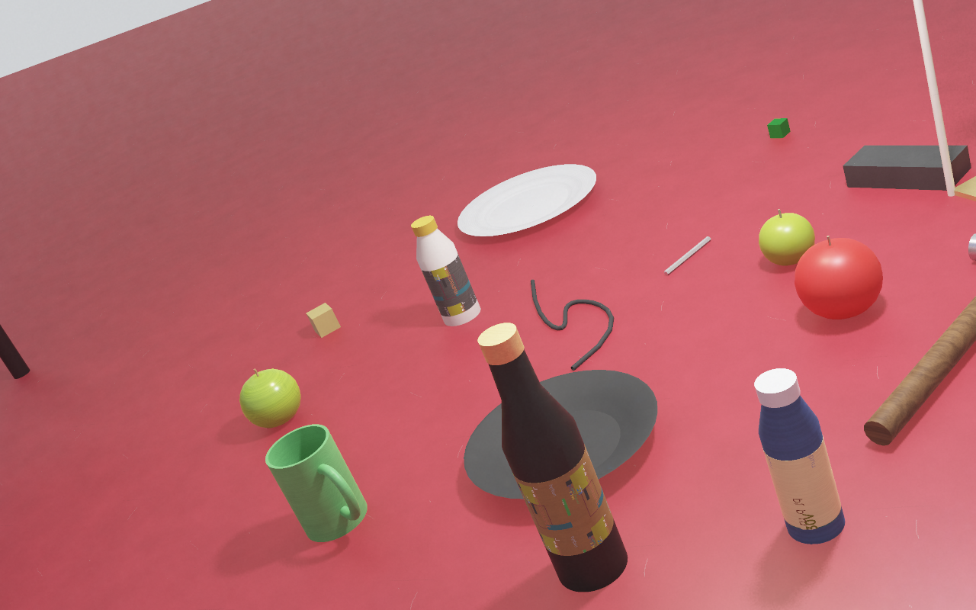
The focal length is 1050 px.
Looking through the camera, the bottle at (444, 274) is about 129.9 cm away.
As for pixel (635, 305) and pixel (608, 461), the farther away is pixel (635, 305).
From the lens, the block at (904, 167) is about 121.0 cm away.
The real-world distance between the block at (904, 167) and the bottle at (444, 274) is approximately 55.2 cm.
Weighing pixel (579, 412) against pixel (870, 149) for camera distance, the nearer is pixel (579, 412).
